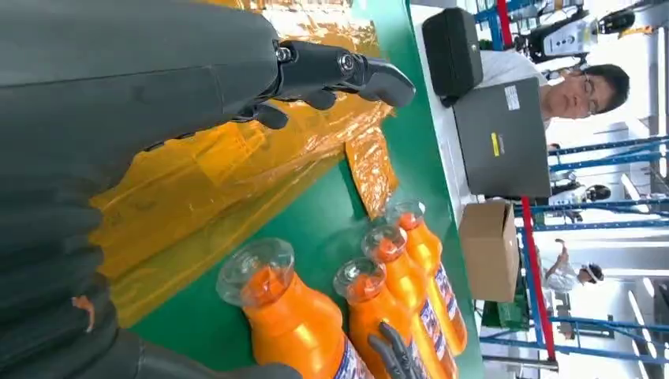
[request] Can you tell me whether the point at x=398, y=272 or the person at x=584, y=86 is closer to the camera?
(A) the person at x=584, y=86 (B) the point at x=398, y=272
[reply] B
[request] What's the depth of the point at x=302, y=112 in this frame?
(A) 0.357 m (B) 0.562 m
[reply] A
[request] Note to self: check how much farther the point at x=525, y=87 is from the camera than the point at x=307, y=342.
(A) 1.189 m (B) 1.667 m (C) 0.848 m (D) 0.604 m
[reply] D
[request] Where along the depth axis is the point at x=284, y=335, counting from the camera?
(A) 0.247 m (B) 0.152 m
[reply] A
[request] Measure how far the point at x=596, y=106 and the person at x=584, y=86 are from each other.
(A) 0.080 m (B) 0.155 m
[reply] A
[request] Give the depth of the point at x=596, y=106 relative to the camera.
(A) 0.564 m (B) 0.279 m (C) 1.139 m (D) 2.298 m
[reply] C
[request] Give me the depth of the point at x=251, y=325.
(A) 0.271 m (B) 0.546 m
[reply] A
